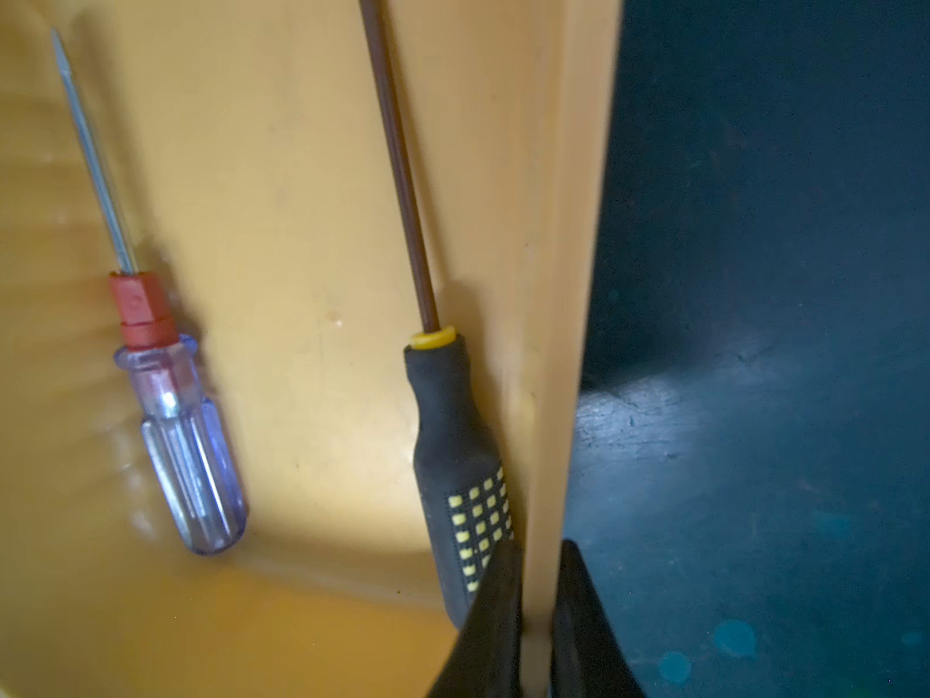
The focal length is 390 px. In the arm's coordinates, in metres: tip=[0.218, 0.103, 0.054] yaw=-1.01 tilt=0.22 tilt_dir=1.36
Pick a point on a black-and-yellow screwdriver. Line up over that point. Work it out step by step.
Black-and-yellow screwdriver: at (457, 459)
Where the gripper would land: (537, 571)
Error right in the picture ≈ -0.027 m
Error up in the picture ≈ 0.011 m
Picture right, in the arm's axes = (cos(yaw), sin(yaw)) = (cos(-1.01), sin(-1.01)) = (0.532, -0.847)
Picture up, in the arm's axes = (-sin(yaw), cos(yaw)) = (0.847, 0.532)
Move = error right × picture right + error up × picture up = -0.027 × (0.532, -0.847) + 0.011 × (0.847, 0.532) = (-0.005, 0.029) m
New position = tip + move = (0.218, 0.103) + (-0.005, 0.029) = (0.213, 0.132) m
Length of the move = √((-0.005)² + 0.029²) = 0.029 m
Already lined up (within 0.02 m)? 0.029 ≥ 0.02, so no
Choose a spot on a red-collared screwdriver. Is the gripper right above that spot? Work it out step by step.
Red-collared screwdriver: at (163, 387)
Where the gripper would land: (537, 571)
Error right in the picture ≈ -0.139 m
Error up in the picture ≈ 0.021 m
Picture right, in the arm's axes = (cos(yaw), sin(yaw)) = (cos(-1.01), sin(-1.01)) = (0.532, -0.847)
Picture up, in the arm's axes = (-sin(yaw), cos(yaw)) = (0.847, 0.532)
Move = error right × picture right + error up × picture up = -0.139 × (0.532, -0.847) + 0.021 × (0.847, 0.532) = (-0.056, 0.129) m
New position = tip + move = (0.218, 0.103) + (-0.056, 0.129) = (0.162, 0.232) m
Length of the move = √((-0.056)² + 0.129²) = 0.141 m
Lined up (within 0.02 m)? 0.141 ≥ 0.02, so no
